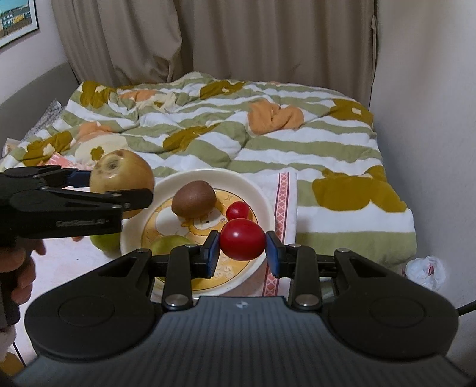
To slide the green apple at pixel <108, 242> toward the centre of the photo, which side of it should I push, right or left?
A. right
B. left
B
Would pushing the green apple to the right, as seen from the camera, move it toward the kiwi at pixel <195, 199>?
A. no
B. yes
B
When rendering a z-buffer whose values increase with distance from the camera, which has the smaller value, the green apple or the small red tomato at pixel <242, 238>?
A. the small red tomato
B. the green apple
A
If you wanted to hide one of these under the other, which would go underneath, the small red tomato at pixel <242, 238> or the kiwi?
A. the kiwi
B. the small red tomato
B
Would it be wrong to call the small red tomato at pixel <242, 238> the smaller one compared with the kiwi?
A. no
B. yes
A
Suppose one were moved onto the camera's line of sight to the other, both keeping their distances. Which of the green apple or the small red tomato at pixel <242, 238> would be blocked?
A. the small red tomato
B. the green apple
B
